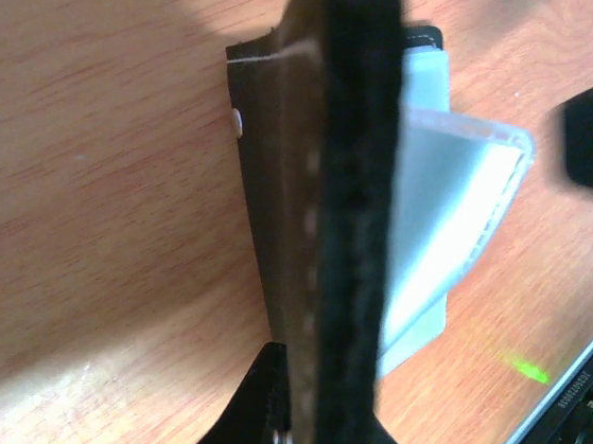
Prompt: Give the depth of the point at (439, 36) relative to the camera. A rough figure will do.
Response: About 5 inches.

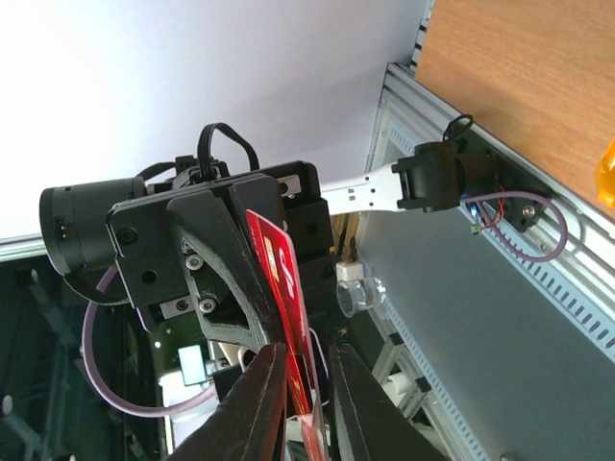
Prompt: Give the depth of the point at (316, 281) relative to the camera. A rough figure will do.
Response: About 8 inches.

